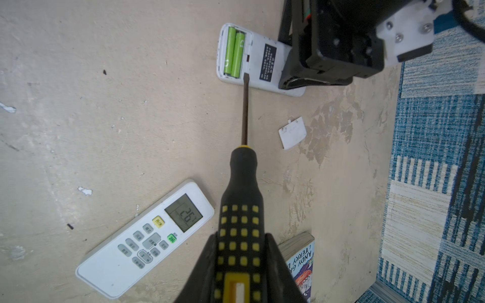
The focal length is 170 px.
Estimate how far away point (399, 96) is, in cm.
43.2
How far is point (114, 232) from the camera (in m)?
0.18
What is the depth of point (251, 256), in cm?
7.0
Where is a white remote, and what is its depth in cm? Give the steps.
Position in the image: (113, 266)
Edges: (129, 222), (162, 260)
Apparent size = √((162 - 129)² + (260 - 222)²) = 50 px
Actual size ≈ 5.4 cm
Depth = focal length × actual size / apparent size = 170 × 5.4 / 50 = 18.4 cm
